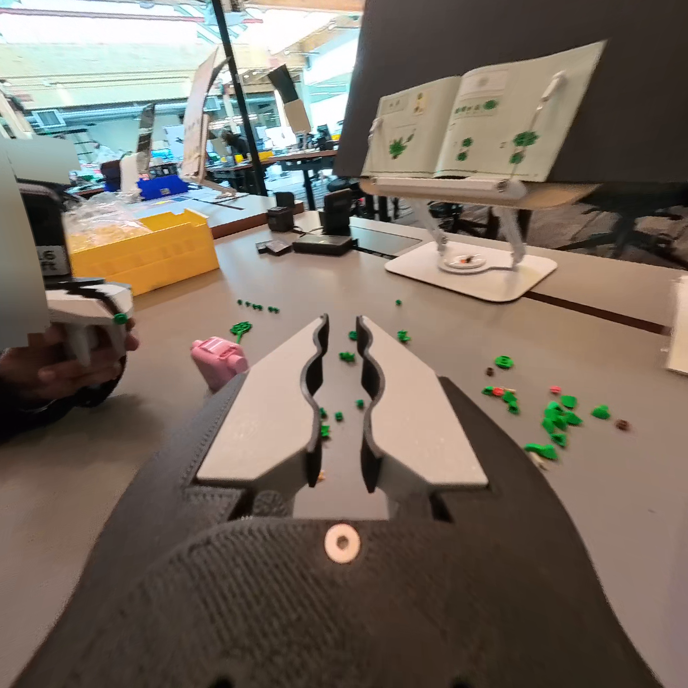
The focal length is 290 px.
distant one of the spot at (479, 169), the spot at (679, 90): The spot at (479, 169).
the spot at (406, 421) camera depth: 78mm.
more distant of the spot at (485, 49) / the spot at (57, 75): The spot at (57, 75).
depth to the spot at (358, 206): 3076mm.
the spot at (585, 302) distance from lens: 350mm.
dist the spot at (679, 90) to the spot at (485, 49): 183mm.
